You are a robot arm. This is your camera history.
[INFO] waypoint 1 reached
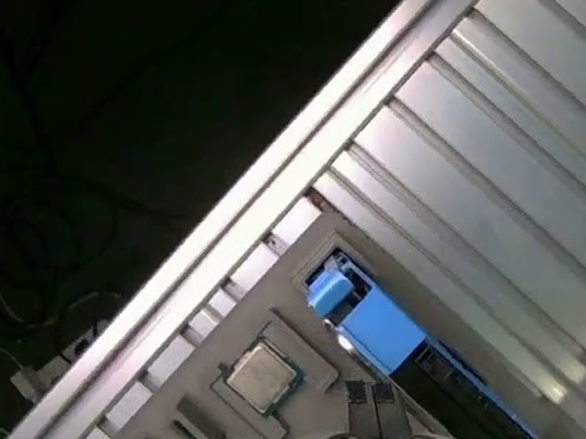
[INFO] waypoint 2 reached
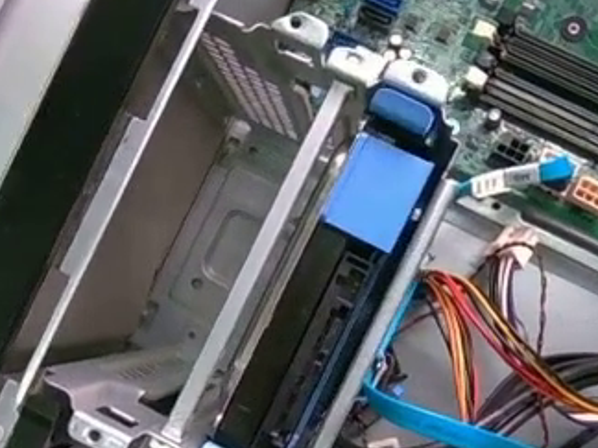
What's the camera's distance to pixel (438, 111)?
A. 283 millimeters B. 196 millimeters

B. 196 millimeters

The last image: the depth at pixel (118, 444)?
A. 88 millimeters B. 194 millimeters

B. 194 millimeters

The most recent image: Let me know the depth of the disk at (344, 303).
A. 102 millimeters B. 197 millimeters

B. 197 millimeters

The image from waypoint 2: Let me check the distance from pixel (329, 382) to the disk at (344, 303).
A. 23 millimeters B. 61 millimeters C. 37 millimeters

A. 23 millimeters

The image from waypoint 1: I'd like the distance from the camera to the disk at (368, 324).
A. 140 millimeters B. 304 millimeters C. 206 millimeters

C. 206 millimeters

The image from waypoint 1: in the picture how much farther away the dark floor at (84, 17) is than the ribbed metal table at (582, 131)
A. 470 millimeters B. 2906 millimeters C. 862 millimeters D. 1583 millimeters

C. 862 millimeters

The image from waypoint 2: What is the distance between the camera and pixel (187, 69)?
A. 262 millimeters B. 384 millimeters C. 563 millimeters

A. 262 millimeters

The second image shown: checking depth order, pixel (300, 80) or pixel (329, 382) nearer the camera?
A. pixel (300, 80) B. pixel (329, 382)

B. pixel (329, 382)

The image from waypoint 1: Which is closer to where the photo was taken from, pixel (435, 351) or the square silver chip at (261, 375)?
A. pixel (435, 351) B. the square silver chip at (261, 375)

A. pixel (435, 351)

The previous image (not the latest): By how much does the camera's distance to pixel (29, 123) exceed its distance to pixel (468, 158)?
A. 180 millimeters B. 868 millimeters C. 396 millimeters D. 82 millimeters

B. 868 millimeters

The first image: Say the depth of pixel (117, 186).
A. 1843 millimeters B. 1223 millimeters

B. 1223 millimeters

